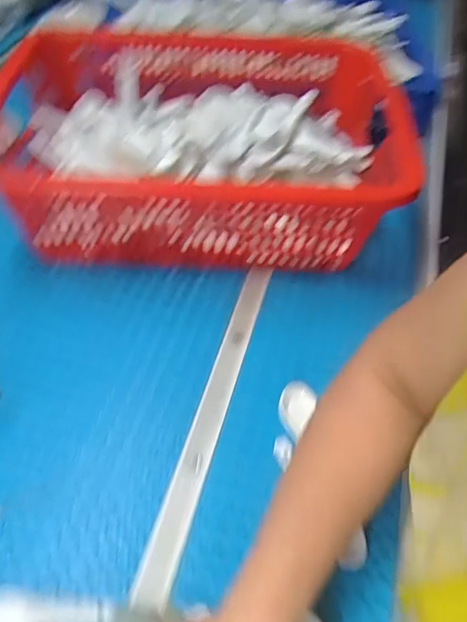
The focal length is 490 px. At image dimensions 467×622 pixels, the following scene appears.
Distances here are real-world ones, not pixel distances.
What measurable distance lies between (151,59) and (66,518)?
648 millimetres

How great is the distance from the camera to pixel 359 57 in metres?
0.699

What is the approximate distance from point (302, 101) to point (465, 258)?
0.396 meters

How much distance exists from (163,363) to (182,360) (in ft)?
0.075

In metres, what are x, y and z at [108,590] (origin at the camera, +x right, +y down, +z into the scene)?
(-0.108, 0.242, 0.432)

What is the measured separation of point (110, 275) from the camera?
2.108 ft

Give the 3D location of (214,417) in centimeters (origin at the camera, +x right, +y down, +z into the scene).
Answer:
(-2.0, 11.4, 52.8)

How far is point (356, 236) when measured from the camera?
23.31 inches

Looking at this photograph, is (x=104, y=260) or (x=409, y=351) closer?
(x=409, y=351)

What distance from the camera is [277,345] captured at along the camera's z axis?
23.55 inches

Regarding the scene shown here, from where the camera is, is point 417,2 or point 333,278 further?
point 417,2

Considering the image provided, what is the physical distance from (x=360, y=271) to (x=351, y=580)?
39.6 centimetres

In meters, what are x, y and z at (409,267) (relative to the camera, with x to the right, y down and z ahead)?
(0.255, -0.063, 0.707)

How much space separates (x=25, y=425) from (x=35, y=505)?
0.280 feet

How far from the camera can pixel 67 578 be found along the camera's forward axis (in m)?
0.436

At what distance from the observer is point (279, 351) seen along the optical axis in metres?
0.595

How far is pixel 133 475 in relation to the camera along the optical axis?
498 mm

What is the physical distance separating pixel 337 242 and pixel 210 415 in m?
0.257

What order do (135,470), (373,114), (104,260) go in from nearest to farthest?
(135,470) → (104,260) → (373,114)

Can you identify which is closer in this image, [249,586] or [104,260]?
[249,586]

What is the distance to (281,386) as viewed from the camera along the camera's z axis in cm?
56.7

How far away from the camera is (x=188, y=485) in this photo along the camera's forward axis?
0.488m

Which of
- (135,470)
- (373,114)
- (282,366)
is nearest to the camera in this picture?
(135,470)
